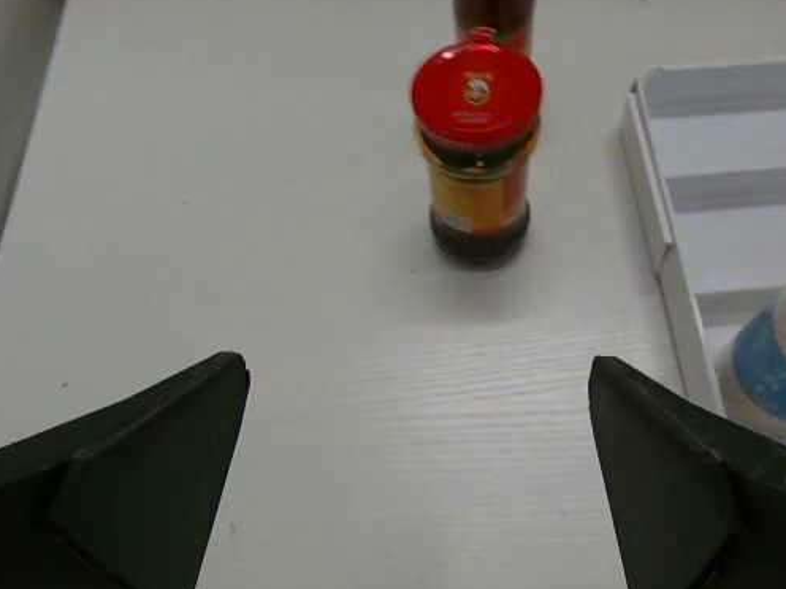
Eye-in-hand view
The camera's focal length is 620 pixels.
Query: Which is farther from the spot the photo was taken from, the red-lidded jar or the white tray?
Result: white tray
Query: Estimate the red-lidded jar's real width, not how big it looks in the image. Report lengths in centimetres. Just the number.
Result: 5.8
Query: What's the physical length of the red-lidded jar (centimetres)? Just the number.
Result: 14.0
